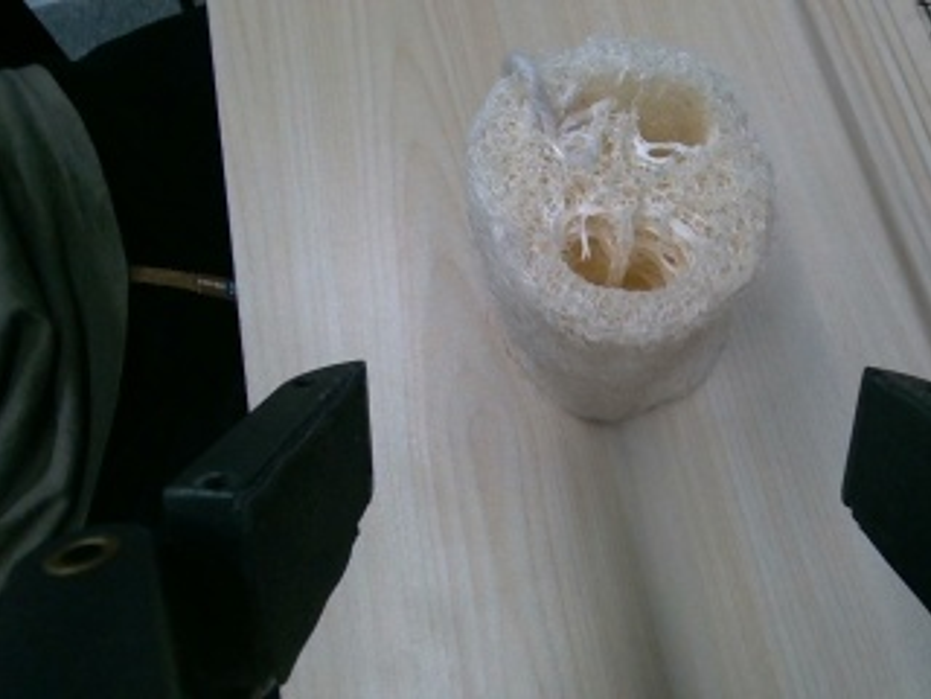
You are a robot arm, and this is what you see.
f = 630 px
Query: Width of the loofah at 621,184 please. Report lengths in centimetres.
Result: 5.5 centimetres
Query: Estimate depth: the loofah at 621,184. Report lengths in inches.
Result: 4.6 inches
